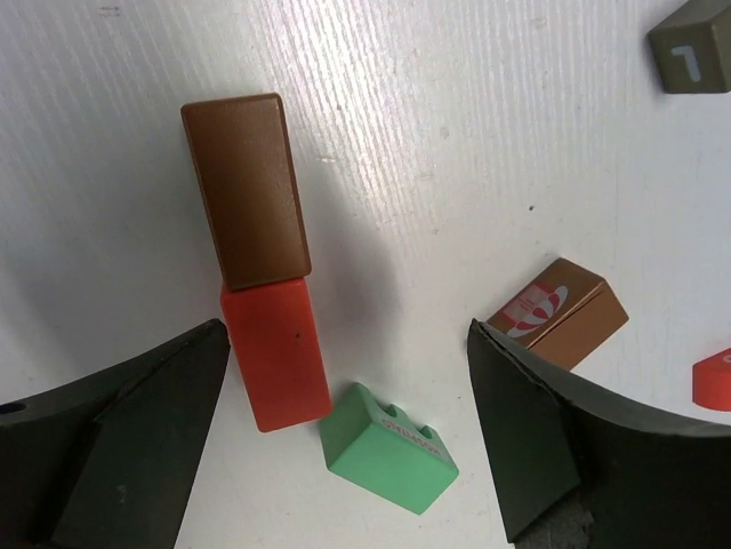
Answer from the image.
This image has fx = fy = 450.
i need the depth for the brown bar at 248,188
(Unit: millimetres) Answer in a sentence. The brown bar at 248,188 sits about 140mm away.
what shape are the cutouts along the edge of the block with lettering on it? rounded, semicircular notches
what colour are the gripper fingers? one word black
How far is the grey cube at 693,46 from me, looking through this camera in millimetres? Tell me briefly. About 170mm.
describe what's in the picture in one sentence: A wrist camera view between two black gripper fingers shows brown, red, green and grey blocks scattered on a whitish surface, with a brown one and a red one touching end to end.
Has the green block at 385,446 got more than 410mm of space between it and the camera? no
